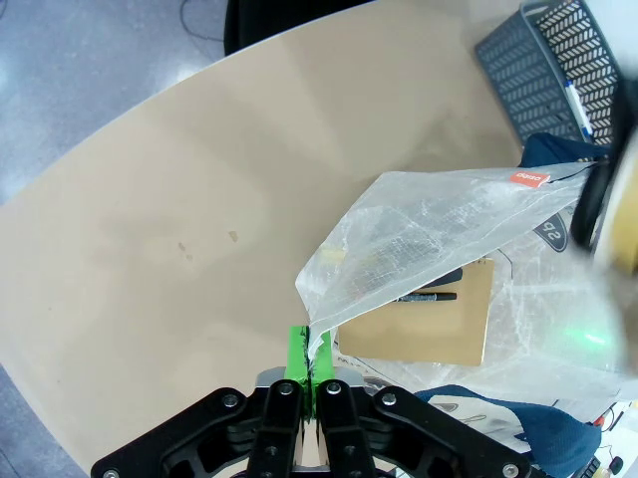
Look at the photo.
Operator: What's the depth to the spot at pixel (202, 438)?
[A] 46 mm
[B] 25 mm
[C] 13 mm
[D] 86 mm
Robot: D
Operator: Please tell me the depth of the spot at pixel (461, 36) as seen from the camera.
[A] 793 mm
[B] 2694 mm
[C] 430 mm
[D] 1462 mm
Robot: C
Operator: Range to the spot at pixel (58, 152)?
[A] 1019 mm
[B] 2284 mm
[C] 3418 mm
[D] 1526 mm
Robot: A
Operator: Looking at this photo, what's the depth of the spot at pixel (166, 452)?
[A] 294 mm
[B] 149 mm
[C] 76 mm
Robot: C
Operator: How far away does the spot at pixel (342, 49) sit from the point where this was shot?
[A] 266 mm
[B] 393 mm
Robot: B
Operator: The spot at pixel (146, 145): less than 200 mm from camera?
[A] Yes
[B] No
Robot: B
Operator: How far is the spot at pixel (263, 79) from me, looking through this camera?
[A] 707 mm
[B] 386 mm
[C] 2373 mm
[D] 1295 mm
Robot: B
